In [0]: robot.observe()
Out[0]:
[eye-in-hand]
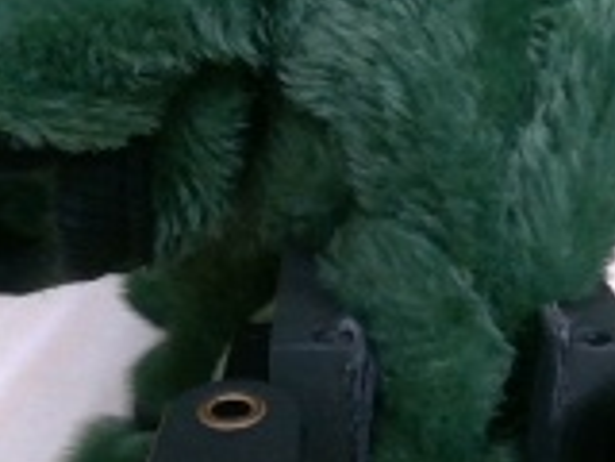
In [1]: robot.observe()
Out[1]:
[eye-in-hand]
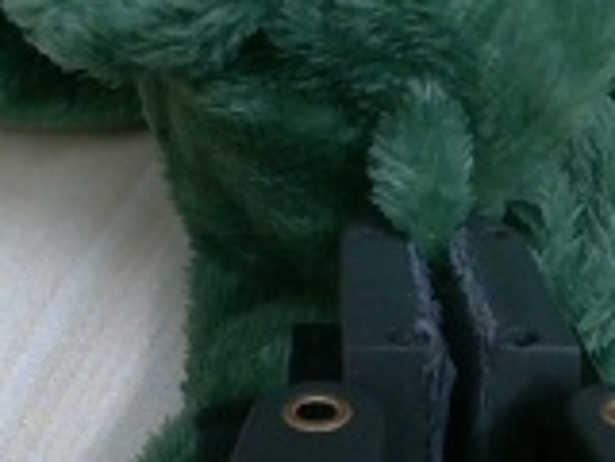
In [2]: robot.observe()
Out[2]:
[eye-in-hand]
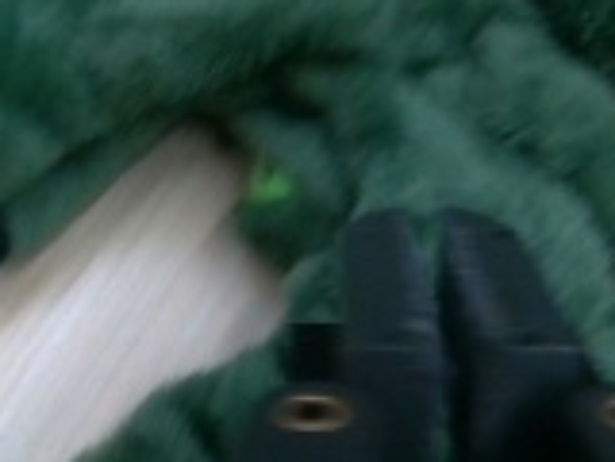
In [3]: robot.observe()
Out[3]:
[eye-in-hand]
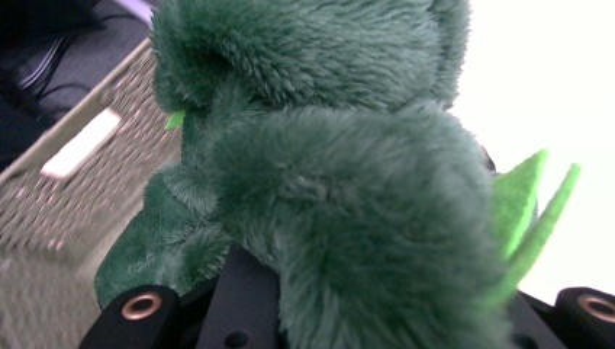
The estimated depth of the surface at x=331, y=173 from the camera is 0.068 meters.
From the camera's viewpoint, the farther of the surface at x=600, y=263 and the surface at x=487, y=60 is the surface at x=487, y=60.
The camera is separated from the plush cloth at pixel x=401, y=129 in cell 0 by 0.082 meters.
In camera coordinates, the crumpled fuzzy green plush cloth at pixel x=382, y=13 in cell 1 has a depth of 0.090 meters.
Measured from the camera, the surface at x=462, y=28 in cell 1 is 0.089 meters away.
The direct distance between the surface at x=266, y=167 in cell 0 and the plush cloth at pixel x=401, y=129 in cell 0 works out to 0.022 meters.
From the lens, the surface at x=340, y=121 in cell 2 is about 0.166 meters away.
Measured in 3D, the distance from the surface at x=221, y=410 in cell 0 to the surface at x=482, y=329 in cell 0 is 0.028 meters.
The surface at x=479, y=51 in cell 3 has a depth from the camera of 0.364 meters.
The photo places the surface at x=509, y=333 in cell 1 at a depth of 0.078 meters.
